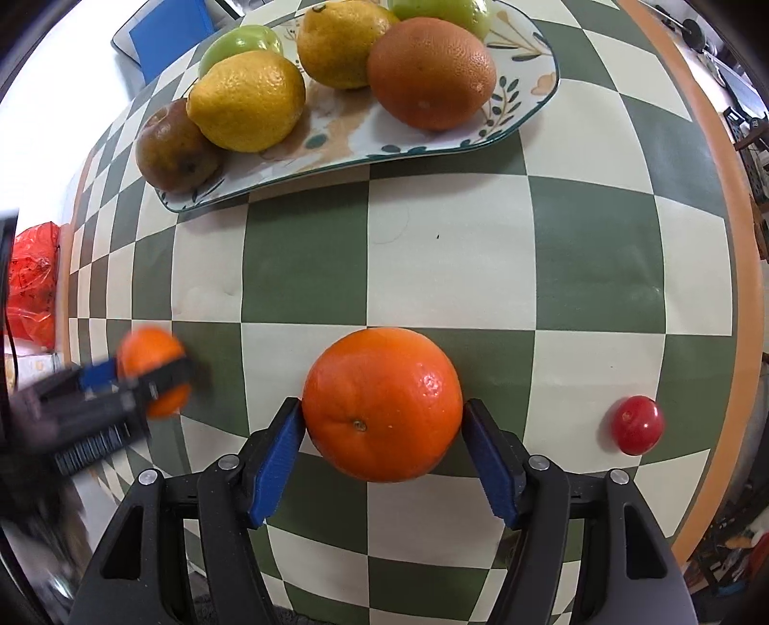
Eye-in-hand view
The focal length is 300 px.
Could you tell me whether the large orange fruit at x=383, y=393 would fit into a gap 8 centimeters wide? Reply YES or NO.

YES

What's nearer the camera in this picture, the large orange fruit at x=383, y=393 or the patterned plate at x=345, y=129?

The large orange fruit

